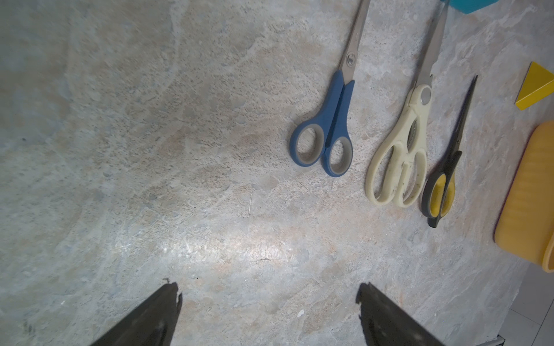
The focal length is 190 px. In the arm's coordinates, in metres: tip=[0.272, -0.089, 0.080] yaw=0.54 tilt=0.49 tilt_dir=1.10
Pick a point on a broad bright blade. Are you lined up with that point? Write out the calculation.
Broad bright blade: pixel (433, 49)
Spot straight below the gripper: (234, 229)
Gap right in the picture ≈ 0.202 m
Gap up in the picture ≈ 0.147 m
Picture right, in the arm's axes = (cos(yaw), sin(yaw)) = (cos(0.54), sin(0.54)) = (0.858, 0.514)
Picture up, in the arm's axes = (-sin(yaw), cos(yaw)) = (-0.514, 0.858)
Move = gap right × picture right + gap up × picture up = 0.202 × (0.858, 0.514) + 0.147 × (-0.514, 0.858) = (0.098, 0.230) m
New position = tip + move = (0.272, -0.089) + (0.098, 0.230) = (0.370, 0.141) m
Distance to move = √(0.098² + 0.230²) = 0.250 m
Lined up (within 0.02 m)? 0.250 ≥ 0.02, so no
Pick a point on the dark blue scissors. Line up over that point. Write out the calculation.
Dark blue scissors: pixel (327, 123)
Spot straight below the gripper: (234, 229)
Gap right in the picture ≈ 0.079 m
Gap up in the picture ≈ 0.079 m
Picture right, in the arm's axes = (cos(yaw), sin(yaw)) = (cos(0.54), sin(0.54)) = (0.858, 0.514)
Picture up, in the arm's axes = (-sin(yaw), cos(yaw)) = (-0.514, 0.858)
Move = gap right × picture right + gap up × picture up = 0.079 × (0.858, 0.514) + 0.079 × (-0.514, 0.858) = (0.027, 0.108) m
New position = tip + move = (0.272, -0.089) + (0.027, 0.108) = (0.299, 0.019) m
Distance to move = √(0.027² + 0.108²) = 0.111 m
Already lined up (within 0.02 m)? 0.111 ≥ 0.02, so no
